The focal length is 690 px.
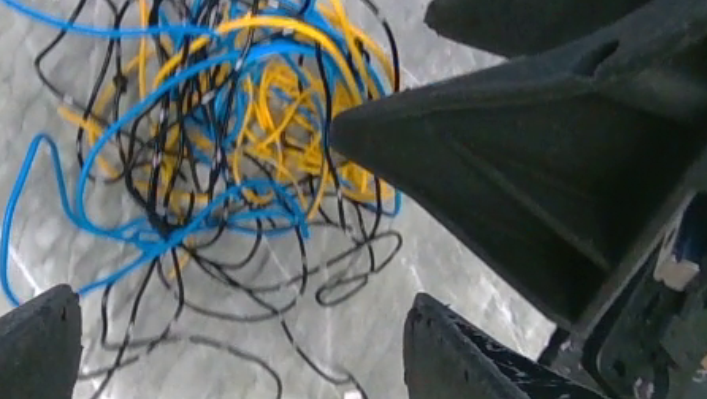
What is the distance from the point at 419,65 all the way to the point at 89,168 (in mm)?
135

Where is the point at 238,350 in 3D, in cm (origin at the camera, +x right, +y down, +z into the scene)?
(-4.2, 5.4, 24.1)

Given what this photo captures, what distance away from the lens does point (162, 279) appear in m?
0.224

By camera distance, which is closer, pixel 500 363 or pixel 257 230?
pixel 500 363

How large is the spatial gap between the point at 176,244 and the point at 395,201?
0.307ft

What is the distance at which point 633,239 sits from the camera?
153mm

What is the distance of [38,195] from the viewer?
20.1 centimetres

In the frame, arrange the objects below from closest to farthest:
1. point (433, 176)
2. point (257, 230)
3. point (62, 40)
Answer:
point (433, 176), point (62, 40), point (257, 230)

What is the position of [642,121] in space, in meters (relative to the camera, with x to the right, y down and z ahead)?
(0.055, -0.015, 0.139)

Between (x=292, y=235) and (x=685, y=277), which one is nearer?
(x=685, y=277)

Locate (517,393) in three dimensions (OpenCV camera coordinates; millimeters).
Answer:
(21, 25, 91)

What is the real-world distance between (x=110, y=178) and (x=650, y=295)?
10.34 inches

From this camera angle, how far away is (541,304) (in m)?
0.166

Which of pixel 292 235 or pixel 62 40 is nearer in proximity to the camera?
pixel 62 40

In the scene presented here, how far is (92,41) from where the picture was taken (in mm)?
208

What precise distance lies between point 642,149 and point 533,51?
0.080 metres

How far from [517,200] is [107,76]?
0.131 metres

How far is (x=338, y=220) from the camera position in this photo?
0.260 metres

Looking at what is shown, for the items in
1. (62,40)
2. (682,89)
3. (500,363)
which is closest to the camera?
(500,363)

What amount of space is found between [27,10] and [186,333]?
11.6 cm

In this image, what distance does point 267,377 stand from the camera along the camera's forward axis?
0.813 ft

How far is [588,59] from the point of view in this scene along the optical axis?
136 millimetres

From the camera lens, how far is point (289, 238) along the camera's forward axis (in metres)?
0.250
